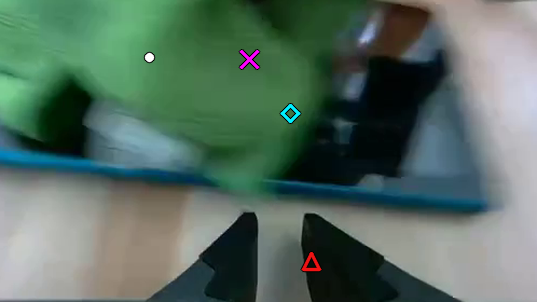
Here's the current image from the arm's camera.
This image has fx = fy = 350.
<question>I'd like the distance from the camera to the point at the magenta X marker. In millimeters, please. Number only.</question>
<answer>88</answer>
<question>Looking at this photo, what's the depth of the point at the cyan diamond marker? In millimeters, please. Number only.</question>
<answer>98</answer>
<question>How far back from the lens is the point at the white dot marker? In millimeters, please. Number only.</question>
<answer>80</answer>
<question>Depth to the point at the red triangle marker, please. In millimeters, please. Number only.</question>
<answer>91</answer>
